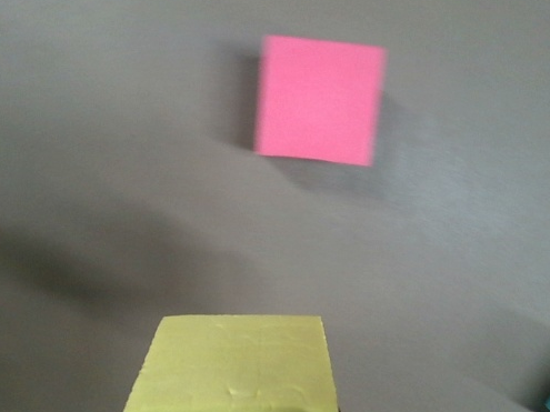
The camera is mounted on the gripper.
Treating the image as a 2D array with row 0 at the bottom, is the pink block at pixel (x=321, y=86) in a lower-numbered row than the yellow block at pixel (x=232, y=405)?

No.

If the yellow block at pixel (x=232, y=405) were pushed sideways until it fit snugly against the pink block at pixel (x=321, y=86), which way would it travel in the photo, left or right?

Right.

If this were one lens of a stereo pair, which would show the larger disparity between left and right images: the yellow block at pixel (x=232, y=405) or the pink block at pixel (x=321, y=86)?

The yellow block.

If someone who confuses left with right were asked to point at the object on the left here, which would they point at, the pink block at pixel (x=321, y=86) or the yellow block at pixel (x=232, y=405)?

The pink block.

